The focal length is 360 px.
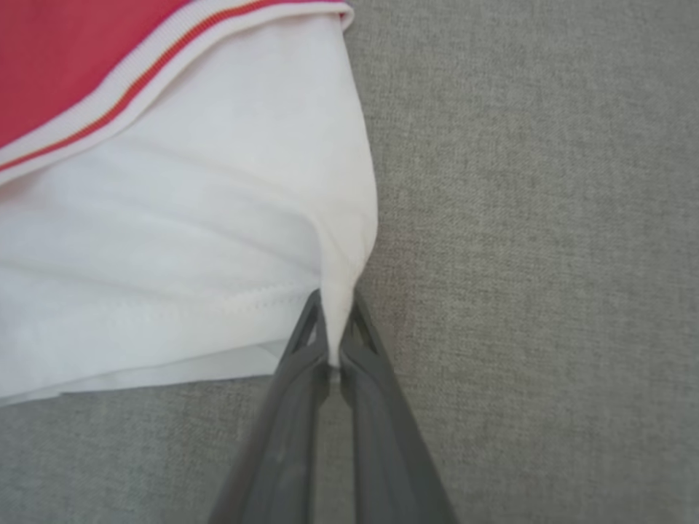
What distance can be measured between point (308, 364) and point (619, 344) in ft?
0.288

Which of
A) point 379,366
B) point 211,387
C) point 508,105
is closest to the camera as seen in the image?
point 379,366

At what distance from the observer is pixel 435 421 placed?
0.310 ft

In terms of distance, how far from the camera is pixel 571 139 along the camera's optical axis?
11.5cm

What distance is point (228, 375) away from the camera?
9.7 cm

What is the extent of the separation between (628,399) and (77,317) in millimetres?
152

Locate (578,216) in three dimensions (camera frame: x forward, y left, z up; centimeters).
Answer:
(10.8, -6.9, 1.4)

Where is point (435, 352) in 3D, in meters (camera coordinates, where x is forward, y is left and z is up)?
(0.098, -0.023, -0.025)

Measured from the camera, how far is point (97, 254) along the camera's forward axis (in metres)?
0.101

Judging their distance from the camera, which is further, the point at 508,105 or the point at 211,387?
the point at 508,105

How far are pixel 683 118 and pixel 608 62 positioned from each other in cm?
3.2

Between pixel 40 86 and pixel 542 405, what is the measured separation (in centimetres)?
17.9

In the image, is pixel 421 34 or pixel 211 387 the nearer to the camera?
pixel 211 387

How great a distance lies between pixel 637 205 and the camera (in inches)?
4.32

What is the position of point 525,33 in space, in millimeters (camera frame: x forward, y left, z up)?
(128, -64, 83)

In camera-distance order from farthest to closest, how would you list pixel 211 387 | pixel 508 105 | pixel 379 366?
pixel 508 105
pixel 211 387
pixel 379 366

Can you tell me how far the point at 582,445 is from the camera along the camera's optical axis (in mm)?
94

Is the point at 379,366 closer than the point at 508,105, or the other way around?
the point at 379,366

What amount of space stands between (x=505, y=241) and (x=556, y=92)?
5.9 cm

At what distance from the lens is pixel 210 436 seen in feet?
0.305

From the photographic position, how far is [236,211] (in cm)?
10.4

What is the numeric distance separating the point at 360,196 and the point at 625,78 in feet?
0.351

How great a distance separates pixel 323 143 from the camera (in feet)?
0.358
